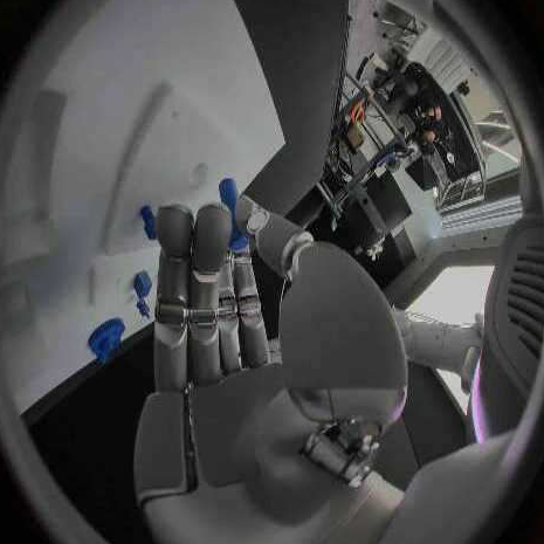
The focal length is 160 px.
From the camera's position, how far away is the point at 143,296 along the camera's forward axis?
14.0 centimetres

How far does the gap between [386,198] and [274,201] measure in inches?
37.45

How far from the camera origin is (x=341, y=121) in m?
0.768

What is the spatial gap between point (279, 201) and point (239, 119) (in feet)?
0.934

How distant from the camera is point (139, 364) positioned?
53.6cm

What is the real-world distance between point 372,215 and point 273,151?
0.998 meters

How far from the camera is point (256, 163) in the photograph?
0.179 m

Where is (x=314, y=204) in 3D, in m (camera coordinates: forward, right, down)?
(1.232, 0.351, -0.452)

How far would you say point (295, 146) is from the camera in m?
0.213

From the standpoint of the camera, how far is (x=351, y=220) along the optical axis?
105.4cm

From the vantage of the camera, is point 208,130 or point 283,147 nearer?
point 208,130

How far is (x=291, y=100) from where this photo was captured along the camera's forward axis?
0.124 metres

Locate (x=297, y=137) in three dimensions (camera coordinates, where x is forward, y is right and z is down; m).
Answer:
(0.195, 0.038, -0.157)

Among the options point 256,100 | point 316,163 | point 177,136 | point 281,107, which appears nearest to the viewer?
point 177,136

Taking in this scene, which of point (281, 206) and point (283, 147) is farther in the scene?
point (281, 206)

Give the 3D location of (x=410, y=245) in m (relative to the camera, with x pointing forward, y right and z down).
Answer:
(2.354, 2.688, -0.425)

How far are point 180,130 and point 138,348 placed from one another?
86.5cm

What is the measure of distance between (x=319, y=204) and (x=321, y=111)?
3.669ft

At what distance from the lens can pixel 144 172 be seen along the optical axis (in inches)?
2.84

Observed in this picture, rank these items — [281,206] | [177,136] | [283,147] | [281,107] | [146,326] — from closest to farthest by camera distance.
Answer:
[177,136] < [281,107] < [283,147] < [146,326] < [281,206]

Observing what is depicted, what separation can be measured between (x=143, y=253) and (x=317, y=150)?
0.338 metres

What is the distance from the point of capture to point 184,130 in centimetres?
7.6

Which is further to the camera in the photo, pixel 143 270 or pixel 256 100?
pixel 143 270
